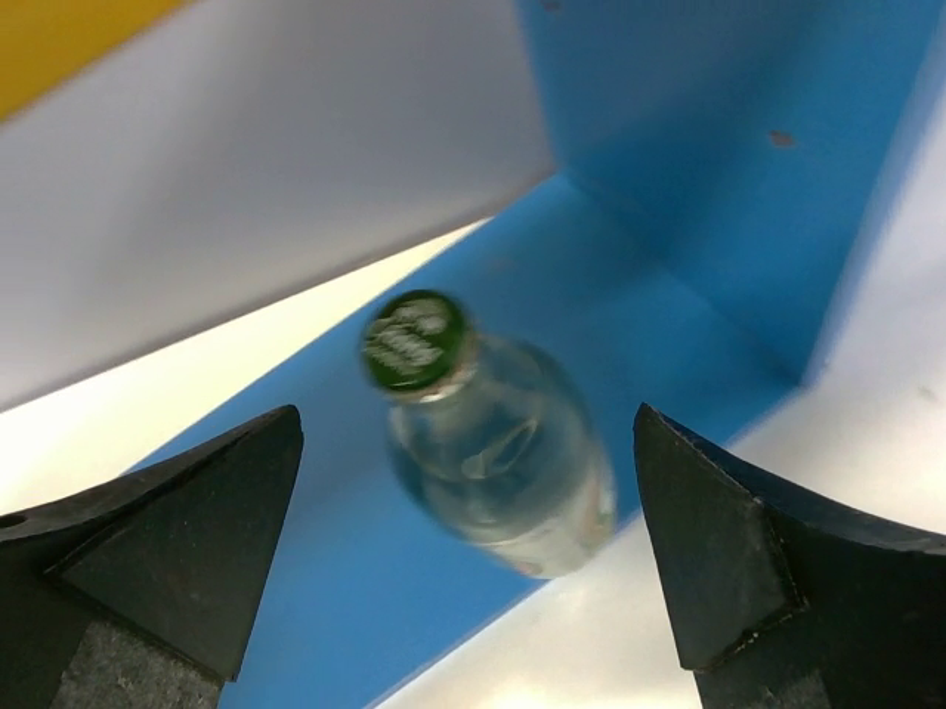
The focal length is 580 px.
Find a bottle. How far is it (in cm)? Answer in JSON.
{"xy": [497, 451], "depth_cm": 15.9}
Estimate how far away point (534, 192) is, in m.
0.371
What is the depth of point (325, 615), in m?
0.277
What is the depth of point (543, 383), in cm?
16.1
